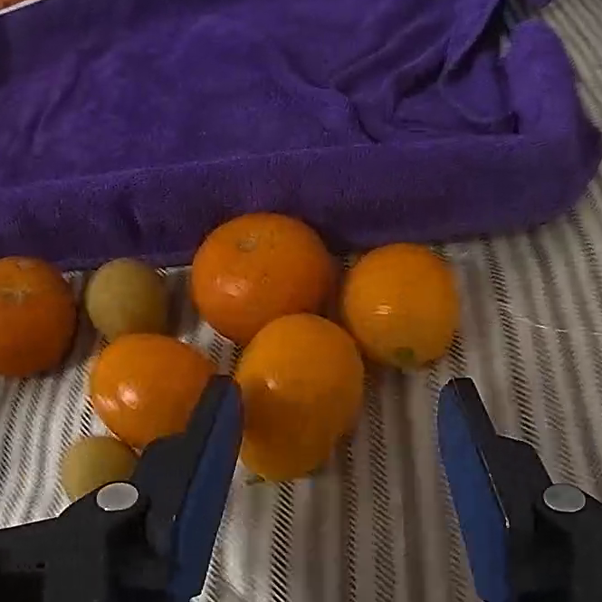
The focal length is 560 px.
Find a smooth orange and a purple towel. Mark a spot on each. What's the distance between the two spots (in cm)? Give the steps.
Smooth orange: at (262, 268), depth ≈ 14.7 cm
Purple towel: at (352, 84), depth ≈ 23.0 cm
Gap across the image ≈ 7.9 cm
Depth gap = 23.0 − 14.7 = 8.3 cm
Distance = √(gap across the image² + depth gap²) = √(7.9² + 8.3²) = 11.5 cm
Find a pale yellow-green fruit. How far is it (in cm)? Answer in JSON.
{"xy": [95, 461], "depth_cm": 12.5}
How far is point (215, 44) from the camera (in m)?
0.275
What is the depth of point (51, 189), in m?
0.170
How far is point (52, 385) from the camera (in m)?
0.163
